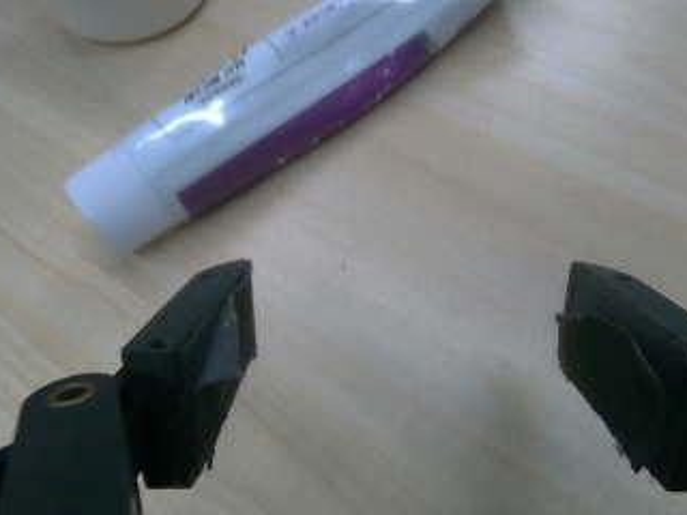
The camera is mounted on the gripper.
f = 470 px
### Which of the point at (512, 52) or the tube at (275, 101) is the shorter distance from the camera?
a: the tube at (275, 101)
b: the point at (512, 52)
a

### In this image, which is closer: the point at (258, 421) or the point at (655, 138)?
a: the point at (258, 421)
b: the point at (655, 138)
a

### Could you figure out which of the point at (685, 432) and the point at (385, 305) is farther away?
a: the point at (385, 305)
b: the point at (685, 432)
a

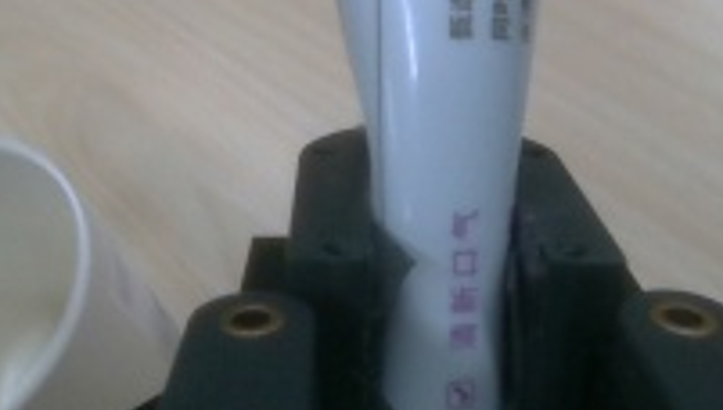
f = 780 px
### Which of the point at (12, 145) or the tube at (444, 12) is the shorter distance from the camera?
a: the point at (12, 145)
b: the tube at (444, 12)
b

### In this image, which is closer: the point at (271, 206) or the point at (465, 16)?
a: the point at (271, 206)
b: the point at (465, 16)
b

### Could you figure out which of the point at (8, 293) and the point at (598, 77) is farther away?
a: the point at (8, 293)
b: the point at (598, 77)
b

